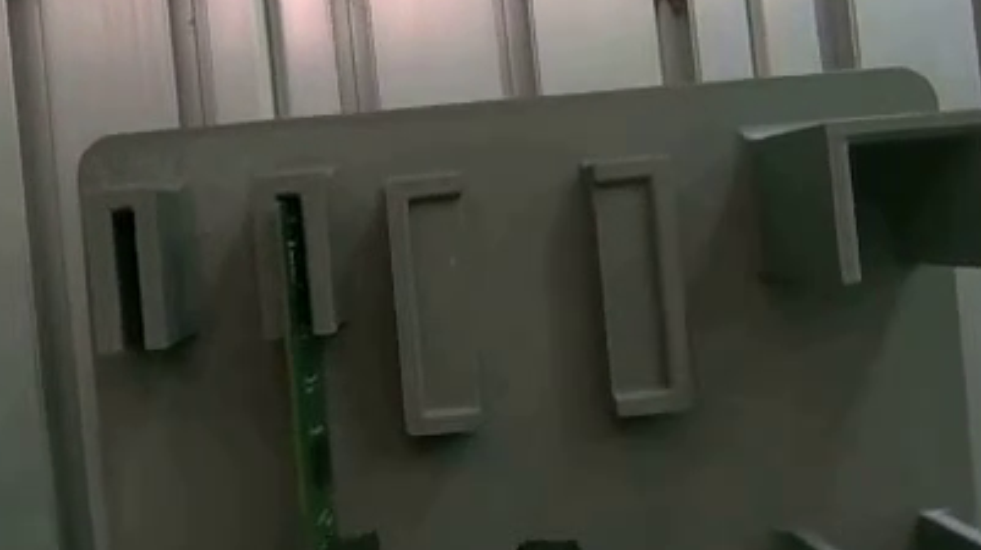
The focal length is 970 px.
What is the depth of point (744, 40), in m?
0.238
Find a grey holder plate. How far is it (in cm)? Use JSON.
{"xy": [568, 353], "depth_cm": 22.9}
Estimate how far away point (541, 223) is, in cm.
22.9
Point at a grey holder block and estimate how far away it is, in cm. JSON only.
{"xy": [877, 191], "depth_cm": 22.8}
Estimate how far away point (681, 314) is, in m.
0.218
